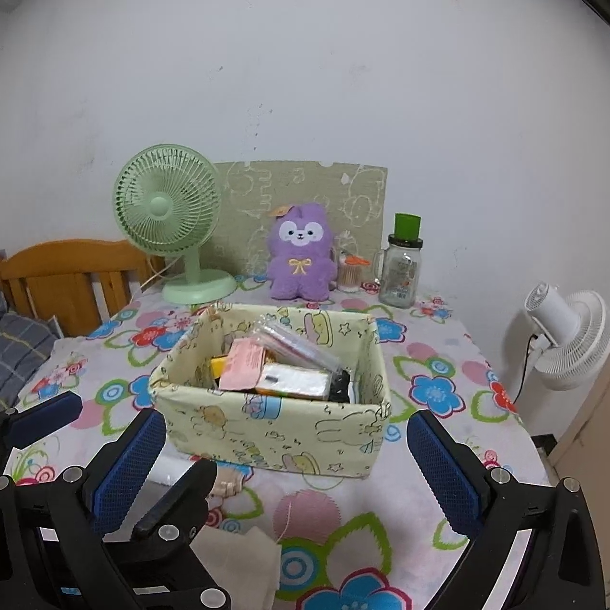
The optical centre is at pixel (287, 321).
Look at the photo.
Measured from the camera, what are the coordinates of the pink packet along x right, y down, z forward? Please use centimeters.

(-4.2, 4.2, 27.7)

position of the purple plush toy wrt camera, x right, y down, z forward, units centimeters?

(3.4, -11.6, 57.2)

